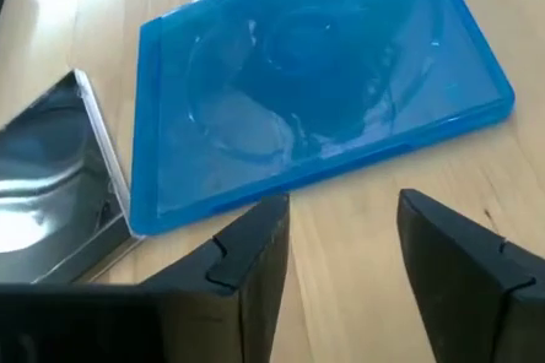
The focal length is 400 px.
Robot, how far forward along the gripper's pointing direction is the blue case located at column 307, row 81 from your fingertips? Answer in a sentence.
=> Along where the gripper points, the separation between its tips and the blue case located at column 307, row 81 is 0.095 meters.
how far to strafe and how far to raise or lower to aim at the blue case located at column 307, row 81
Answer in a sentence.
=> Lining the jaws up with the blue case located at column 307, row 81 requires a translation of 0.009 meters to the left and 0.019 meters up.
